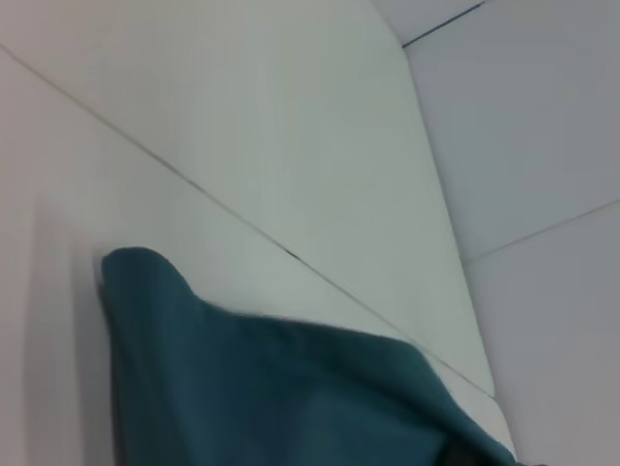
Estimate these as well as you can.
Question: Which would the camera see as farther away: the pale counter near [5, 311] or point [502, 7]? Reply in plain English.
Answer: Point [502, 7] lies farther out.

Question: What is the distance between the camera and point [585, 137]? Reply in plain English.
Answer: Its depth is about 944 mm.

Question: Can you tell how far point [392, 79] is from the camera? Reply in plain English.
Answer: About 1009 mm.

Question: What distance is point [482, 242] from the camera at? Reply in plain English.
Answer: It's 971 mm away.

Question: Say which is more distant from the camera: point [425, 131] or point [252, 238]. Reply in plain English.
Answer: Point [425, 131] is more distant.

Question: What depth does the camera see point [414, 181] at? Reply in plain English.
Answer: Close to 910 mm.

